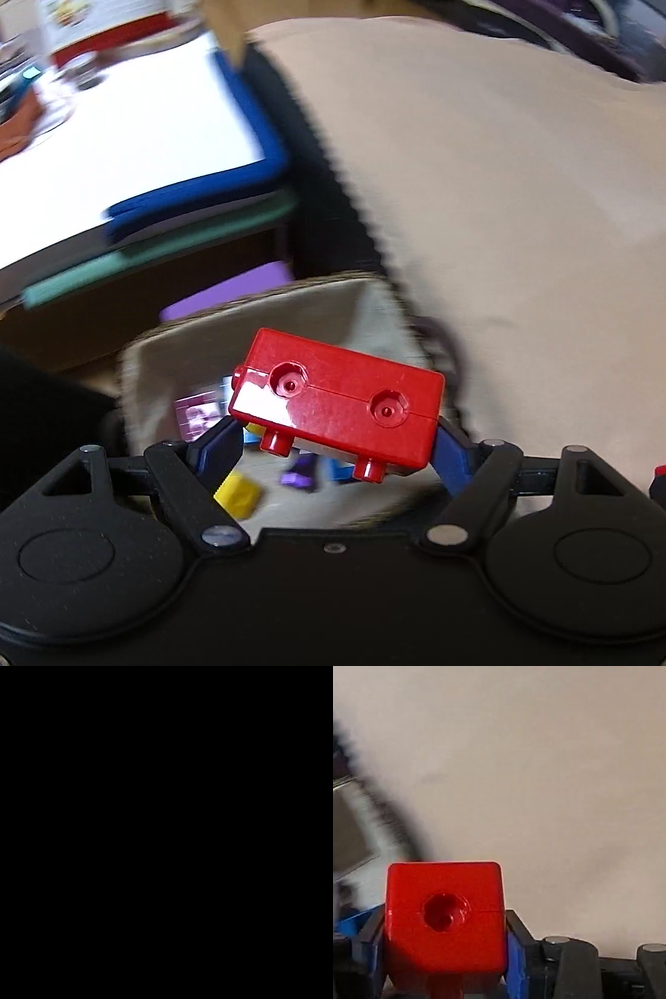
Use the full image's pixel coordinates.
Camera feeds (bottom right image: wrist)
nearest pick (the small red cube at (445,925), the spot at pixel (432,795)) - the small red cube at (445,925)
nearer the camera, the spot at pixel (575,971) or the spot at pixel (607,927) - the spot at pixel (575,971)
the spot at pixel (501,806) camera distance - 29.5 cm
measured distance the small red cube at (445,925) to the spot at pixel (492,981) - 2.1 cm
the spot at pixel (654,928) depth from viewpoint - 23.3 cm
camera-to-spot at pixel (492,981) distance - 11.6 cm
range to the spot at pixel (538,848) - 27.6 cm
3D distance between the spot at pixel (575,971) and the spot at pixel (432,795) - 25.2 cm
